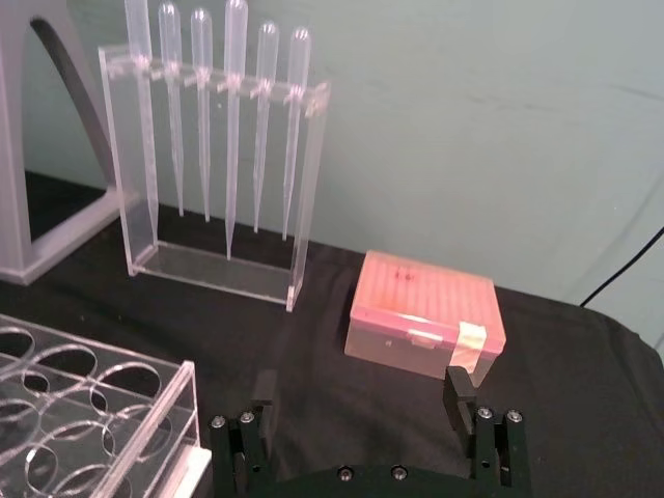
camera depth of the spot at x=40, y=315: 31.2 cm.
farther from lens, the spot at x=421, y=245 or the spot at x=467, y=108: The spot at x=421, y=245.
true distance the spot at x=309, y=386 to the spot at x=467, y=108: 53.0 cm.
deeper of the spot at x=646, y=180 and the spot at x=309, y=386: The spot at x=646, y=180.
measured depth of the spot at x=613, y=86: 59.9 cm.
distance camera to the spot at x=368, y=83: 65.6 cm.
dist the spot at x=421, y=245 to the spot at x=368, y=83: 32.4 cm.
